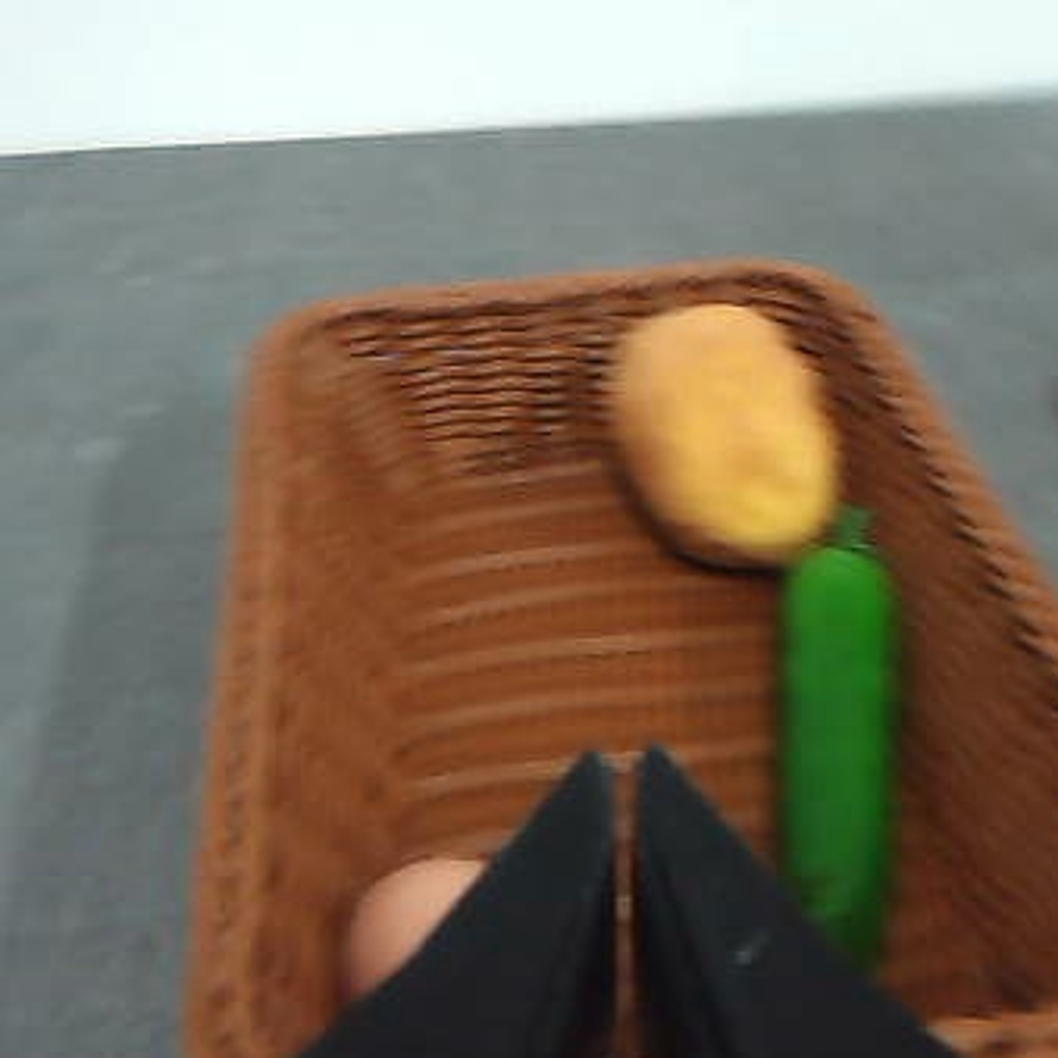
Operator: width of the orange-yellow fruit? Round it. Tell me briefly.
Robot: The orange-yellow fruit: about 0.06 m.
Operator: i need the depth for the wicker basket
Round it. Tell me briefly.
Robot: The wicker basket sits about 0.39 m away.
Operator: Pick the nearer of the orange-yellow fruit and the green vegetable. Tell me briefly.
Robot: Pretty sure it's the green vegetable.
